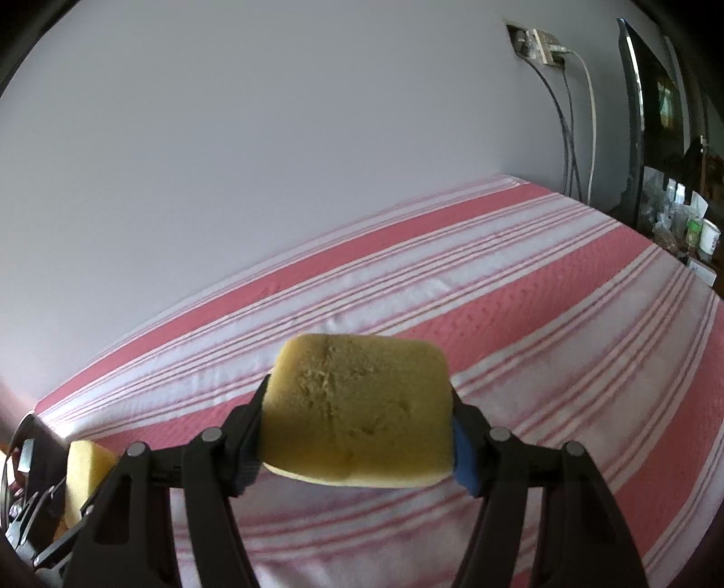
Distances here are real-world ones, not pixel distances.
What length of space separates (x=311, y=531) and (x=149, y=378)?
28.2cm

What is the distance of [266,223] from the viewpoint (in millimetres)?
372

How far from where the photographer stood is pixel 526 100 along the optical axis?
339mm

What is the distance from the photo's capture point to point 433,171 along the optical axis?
394mm

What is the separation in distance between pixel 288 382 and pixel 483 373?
0.442 ft

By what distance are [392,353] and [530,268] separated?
0.206 meters

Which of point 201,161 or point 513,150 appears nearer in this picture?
point 201,161

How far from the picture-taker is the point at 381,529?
114mm

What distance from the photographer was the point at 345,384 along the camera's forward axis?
3.70 inches

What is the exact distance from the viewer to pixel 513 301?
0.677ft

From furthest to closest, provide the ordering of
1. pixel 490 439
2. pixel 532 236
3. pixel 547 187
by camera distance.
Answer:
pixel 547 187
pixel 532 236
pixel 490 439

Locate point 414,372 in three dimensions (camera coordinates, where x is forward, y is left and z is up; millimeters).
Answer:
(98, -22, -24)

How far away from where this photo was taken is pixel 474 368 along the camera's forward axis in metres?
0.174

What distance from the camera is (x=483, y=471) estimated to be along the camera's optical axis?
0.063m

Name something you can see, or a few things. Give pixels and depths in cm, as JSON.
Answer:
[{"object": "striped bed", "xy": [543, 294], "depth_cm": 19.9}]

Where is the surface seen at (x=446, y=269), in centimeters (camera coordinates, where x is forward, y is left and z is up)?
(26.2, -9.2, 3.8)

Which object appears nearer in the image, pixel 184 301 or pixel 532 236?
pixel 532 236

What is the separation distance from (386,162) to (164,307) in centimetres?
42.5
